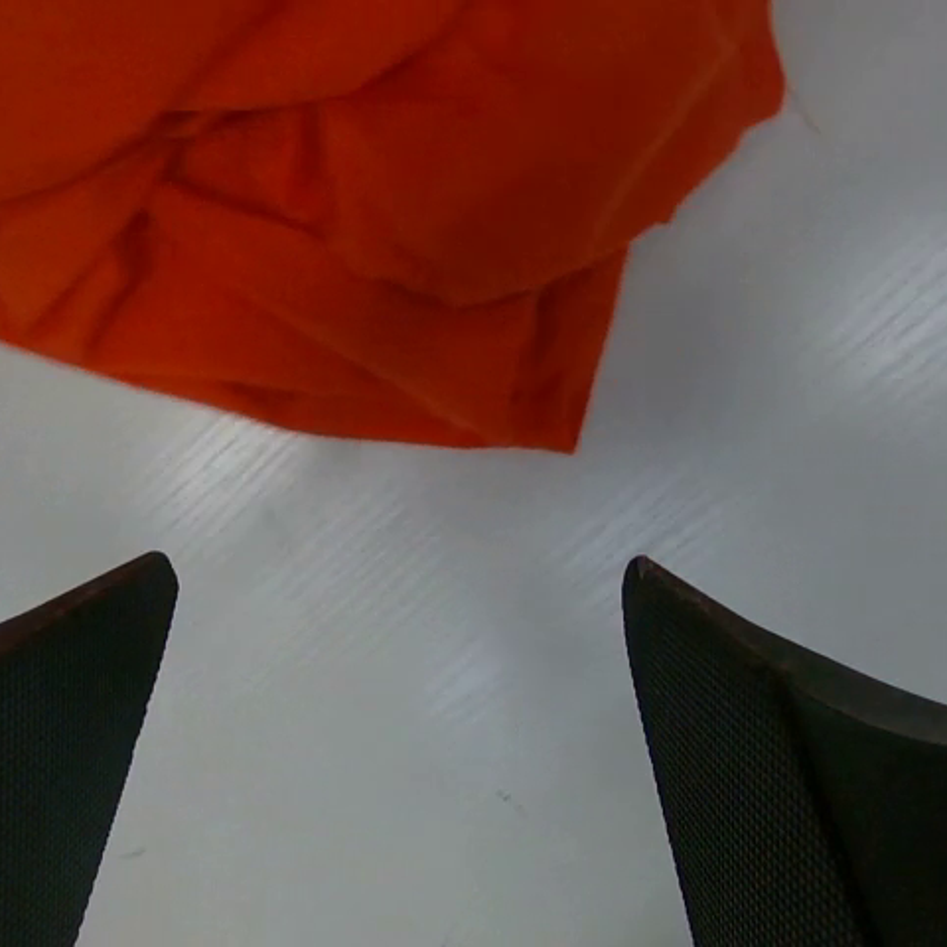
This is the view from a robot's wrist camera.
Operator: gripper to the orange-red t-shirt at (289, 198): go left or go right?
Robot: left
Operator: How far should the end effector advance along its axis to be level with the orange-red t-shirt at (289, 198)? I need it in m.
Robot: 0.128
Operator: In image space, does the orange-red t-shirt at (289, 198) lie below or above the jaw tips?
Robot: above
